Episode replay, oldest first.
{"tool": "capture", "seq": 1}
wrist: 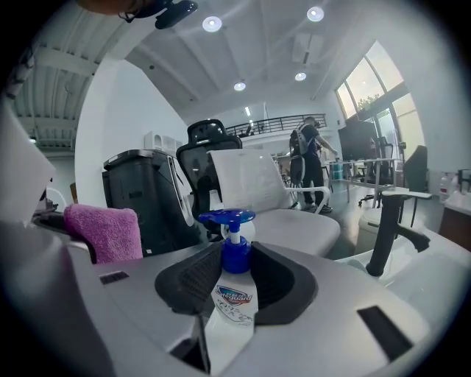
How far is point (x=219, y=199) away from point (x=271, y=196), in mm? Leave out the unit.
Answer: 376
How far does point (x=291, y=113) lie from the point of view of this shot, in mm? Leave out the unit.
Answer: 4661
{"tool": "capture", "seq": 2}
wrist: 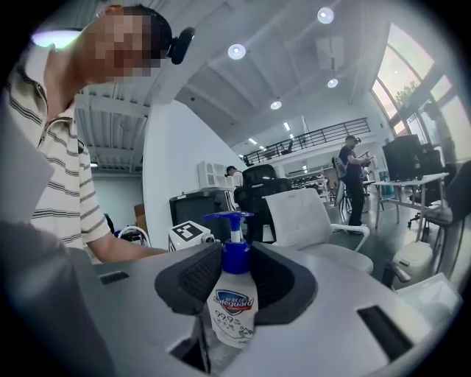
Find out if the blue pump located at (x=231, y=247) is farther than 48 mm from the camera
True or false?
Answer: true
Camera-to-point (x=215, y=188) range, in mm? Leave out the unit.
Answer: 1158
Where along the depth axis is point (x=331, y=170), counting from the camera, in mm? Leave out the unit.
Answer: 4142
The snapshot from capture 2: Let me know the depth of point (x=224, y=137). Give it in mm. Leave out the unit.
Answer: 6332
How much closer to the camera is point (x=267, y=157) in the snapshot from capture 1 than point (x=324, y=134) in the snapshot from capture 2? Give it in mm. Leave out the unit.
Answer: 3385
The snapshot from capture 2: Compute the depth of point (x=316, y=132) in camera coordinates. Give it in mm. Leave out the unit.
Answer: 4382
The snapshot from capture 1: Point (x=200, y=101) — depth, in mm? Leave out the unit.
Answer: 4698
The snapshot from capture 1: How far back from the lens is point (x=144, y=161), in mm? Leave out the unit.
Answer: 682
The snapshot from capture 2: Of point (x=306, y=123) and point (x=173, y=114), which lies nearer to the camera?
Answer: point (x=173, y=114)
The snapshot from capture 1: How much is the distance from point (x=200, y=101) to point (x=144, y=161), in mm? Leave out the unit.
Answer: 5913
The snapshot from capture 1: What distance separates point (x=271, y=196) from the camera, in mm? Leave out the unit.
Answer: 716
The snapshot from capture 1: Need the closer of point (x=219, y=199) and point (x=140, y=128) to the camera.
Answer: point (x=219, y=199)
